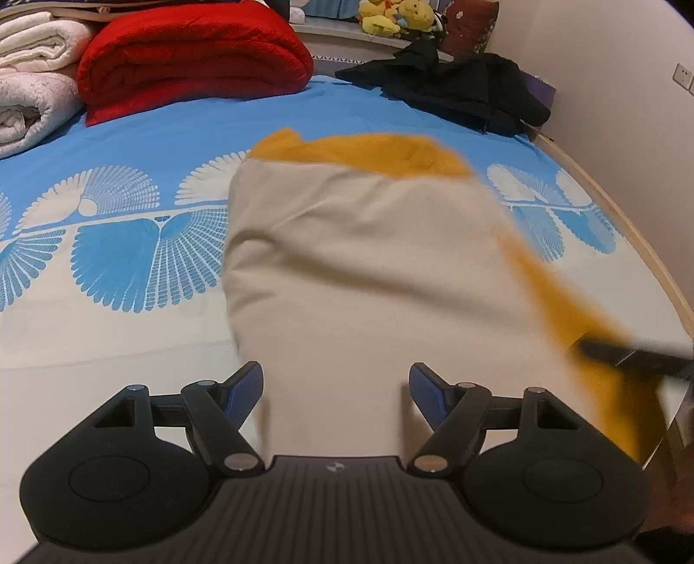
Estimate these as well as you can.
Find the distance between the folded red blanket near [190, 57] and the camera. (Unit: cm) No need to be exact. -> About 51 cm.
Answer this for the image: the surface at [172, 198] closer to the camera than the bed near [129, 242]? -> No.
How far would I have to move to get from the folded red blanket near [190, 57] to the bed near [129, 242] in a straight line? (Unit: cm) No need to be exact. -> About 49 cm.
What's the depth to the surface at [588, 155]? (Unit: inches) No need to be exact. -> About 39 in.
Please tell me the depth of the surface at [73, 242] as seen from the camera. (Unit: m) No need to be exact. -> About 0.32 m.
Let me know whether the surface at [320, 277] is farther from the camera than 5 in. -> Yes.
